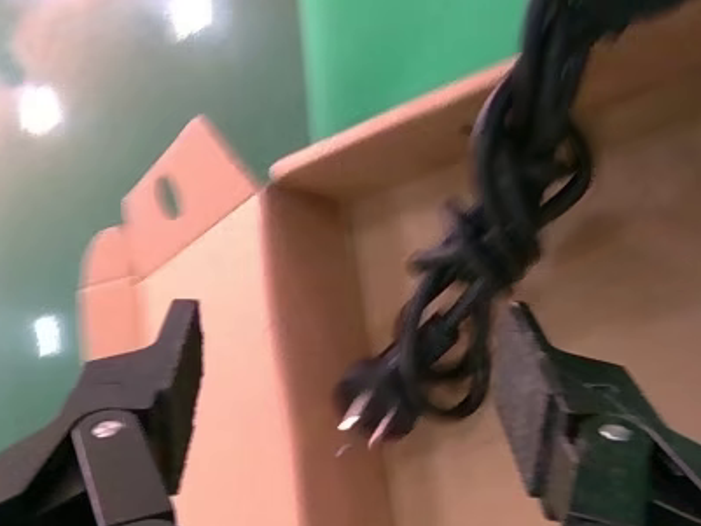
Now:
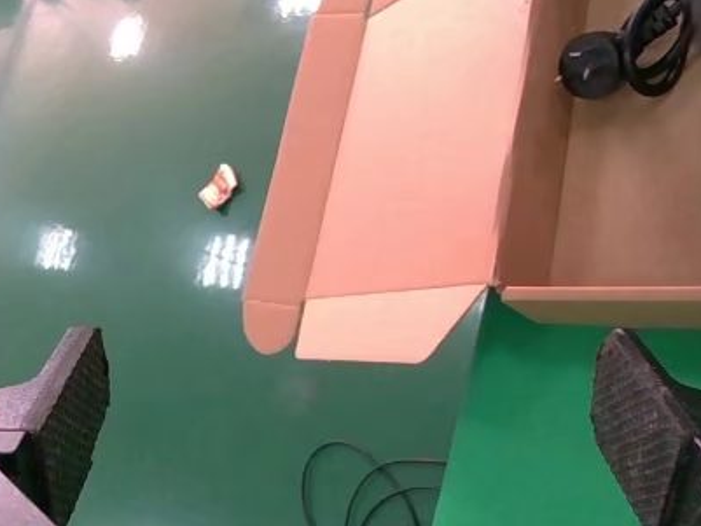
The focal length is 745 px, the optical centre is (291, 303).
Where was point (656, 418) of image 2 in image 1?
on the gripper
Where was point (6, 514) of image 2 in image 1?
on the gripper
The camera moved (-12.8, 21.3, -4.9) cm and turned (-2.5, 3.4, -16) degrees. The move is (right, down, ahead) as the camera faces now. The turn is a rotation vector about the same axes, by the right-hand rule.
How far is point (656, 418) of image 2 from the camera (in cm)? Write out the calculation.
Same point in image 1: it moves with the camera, so can't triangulate
Depth by eye ≈ 12.8 cm
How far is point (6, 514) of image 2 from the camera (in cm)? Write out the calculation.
Same point in image 1: it moves with the camera, so can't triangulate
Depth by eye ≈ 9.9 cm
